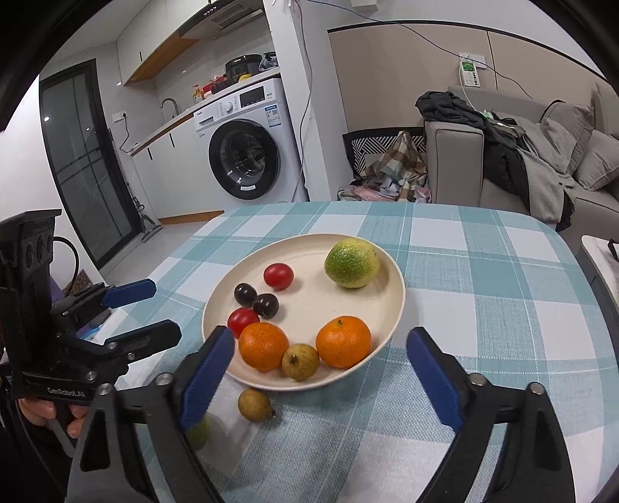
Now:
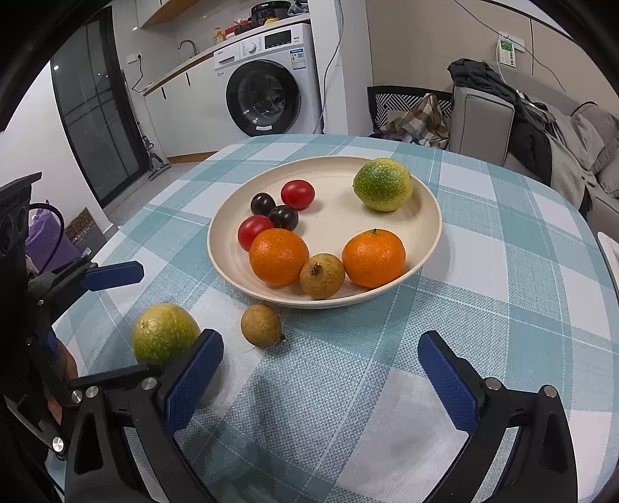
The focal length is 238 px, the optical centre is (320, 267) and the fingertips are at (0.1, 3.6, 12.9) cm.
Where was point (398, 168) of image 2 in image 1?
[362, 248]
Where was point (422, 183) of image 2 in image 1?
[388, 254]
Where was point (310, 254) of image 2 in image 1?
[290, 343]
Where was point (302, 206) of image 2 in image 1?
[283, 286]
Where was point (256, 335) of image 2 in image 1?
[251, 414]
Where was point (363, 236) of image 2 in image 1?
[331, 325]
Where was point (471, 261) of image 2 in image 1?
[439, 323]
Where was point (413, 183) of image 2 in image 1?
[380, 257]
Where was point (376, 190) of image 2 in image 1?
[344, 273]
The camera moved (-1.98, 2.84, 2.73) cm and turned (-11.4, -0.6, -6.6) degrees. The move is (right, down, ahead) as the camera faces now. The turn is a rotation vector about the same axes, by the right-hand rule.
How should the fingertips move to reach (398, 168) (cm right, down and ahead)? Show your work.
Match in image 1: (362, 248)
Lens distortion: too large to triangulate
Estimated depth ≈ 17.8 cm
Right of the camera ≈ 6.5 cm
Down from the camera ≈ -8.3 cm
Offset = (right, down, depth) − fingertips = (6.5, -8.3, 17.8) − (0.1, 3.6, 12.9) = (6.4, -11.9, 4.9) cm
Is that point where the fingertips would close? no
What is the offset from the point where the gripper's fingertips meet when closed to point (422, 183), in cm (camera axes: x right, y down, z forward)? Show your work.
Match in image 1: (388, 254)
Lens distortion: too large to triangulate
Estimated depth ≈ 19.0 cm
Right of the camera ≈ 9.2 cm
Down from the camera ≈ -7.6 cm
Offset = (right, down, depth) − fingertips = (9.2, -7.6, 19.0) − (0.1, 3.6, 12.9) = (9.1, -11.2, 6.1) cm
Is that point where the fingertips would close? no
